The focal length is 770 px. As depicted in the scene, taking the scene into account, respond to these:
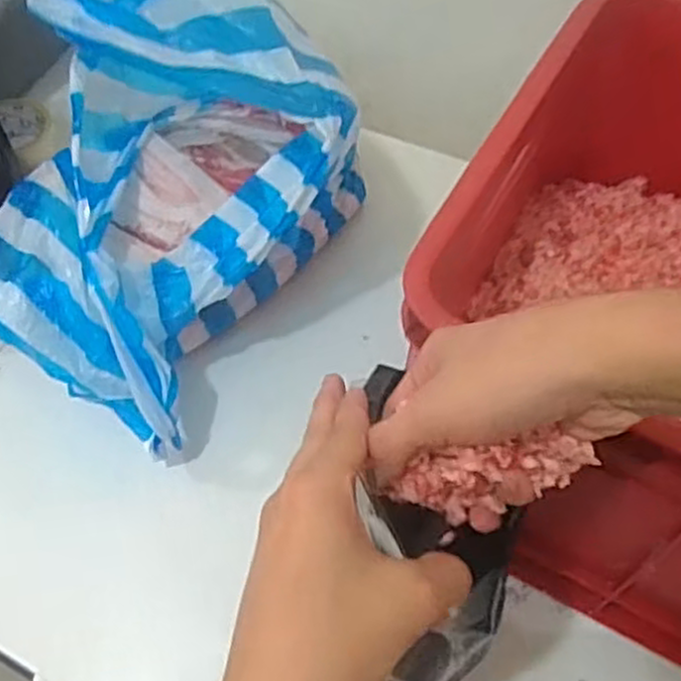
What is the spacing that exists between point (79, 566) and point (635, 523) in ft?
1.351

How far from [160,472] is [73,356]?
12.6cm

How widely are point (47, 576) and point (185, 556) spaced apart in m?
0.115

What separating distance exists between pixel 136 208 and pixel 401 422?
0.403 meters

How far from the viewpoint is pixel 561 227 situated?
66.8 cm

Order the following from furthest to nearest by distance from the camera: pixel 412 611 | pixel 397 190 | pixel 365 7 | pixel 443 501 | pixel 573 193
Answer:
pixel 365 7
pixel 397 190
pixel 573 193
pixel 443 501
pixel 412 611

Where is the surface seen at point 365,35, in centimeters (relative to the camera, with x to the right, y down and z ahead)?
(2.4, -35.8, 93.3)

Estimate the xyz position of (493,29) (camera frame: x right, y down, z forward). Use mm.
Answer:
(165, -346, 906)

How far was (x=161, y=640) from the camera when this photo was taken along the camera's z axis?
57.5cm

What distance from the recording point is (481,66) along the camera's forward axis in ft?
3.037

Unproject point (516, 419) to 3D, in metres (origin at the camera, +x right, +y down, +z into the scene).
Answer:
(0.070, 0.033, 0.322)

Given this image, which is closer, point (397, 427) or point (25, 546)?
point (397, 427)

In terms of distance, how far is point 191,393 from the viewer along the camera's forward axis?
67.5 cm

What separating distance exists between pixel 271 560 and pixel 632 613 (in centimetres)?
35.0

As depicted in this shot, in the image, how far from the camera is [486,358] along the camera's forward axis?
32.9cm

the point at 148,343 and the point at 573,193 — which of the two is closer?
the point at 148,343

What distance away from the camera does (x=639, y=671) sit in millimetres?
570

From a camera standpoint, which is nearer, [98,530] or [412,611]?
[412,611]

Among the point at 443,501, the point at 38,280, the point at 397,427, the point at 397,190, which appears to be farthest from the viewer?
the point at 397,190

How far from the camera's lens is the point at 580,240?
658 mm

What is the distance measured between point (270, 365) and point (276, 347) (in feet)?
0.064

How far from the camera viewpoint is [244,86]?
1.726ft

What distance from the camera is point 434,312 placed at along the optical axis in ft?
1.404
